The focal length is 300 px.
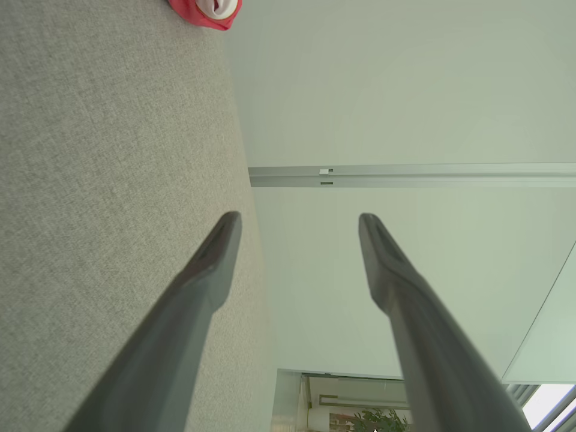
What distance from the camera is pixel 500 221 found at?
0.819m

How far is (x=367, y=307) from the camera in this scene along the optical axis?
1079mm

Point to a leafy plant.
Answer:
[381, 421]

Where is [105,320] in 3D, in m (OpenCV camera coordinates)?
(-0.110, 0.063, 0.177)

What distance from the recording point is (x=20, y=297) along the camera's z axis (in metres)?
0.131

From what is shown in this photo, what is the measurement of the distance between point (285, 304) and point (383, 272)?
3.602 feet

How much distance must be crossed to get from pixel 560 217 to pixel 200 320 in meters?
1.056

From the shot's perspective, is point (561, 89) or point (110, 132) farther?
point (561, 89)

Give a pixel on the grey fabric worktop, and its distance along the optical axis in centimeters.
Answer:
(57, 180), 14.3 centimeters

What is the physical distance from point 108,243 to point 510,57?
0.790 m

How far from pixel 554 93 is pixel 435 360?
0.836m

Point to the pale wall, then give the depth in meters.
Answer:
(417, 90), 0.653 meters

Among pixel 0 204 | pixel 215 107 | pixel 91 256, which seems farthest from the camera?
pixel 215 107

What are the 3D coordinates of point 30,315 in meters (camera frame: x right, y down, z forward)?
(-0.120, 0.047, 0.136)

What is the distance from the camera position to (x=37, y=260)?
0.450ft

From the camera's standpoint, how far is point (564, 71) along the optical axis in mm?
578

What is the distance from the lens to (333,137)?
2.438 feet

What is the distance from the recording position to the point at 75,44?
14.6 cm

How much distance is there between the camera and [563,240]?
823mm

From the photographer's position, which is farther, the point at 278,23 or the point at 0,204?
the point at 278,23
